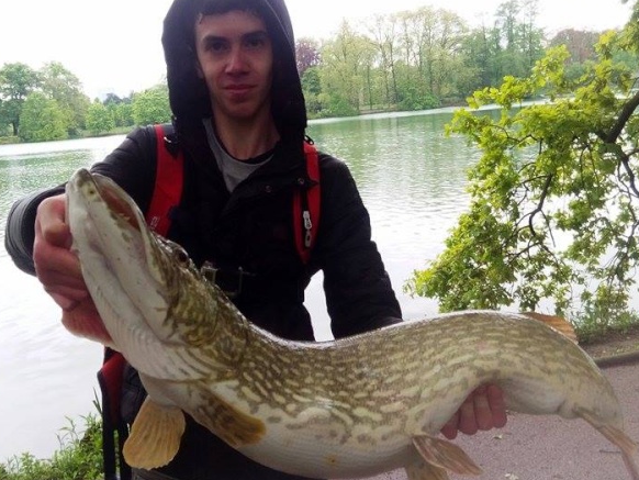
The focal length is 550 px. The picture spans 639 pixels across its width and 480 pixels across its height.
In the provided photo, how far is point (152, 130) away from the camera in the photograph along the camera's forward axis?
5.78 feet

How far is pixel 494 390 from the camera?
1.80 metres

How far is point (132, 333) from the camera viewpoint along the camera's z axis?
4.01ft

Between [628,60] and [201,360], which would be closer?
[201,360]

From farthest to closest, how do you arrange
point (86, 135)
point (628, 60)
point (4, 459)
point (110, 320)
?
point (86, 135) → point (628, 60) → point (4, 459) → point (110, 320)

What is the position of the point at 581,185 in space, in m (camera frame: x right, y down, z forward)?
(2.57, -0.55, 5.63)

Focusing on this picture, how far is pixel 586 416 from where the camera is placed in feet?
6.41

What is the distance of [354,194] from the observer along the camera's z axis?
1857 millimetres

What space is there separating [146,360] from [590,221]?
5.77 metres

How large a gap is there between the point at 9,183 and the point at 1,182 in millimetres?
816

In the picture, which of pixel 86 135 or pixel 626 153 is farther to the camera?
pixel 86 135

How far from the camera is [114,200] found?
3.46ft

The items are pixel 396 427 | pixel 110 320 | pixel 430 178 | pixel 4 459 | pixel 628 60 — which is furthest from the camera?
pixel 430 178

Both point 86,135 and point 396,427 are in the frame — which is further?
point 86,135

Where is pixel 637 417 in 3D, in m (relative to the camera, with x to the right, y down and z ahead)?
(2.03, 1.13, 3.76)

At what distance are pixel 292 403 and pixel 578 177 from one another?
501 cm

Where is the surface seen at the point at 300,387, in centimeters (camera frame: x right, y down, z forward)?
(-5, 40, 153)

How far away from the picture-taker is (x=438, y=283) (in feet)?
18.7

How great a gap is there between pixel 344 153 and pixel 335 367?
60.3 feet

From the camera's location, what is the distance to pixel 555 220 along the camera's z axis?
19.3 ft

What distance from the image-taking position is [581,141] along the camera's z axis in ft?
18.1

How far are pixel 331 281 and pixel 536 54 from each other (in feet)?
163

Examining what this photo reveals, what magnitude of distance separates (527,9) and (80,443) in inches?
2062
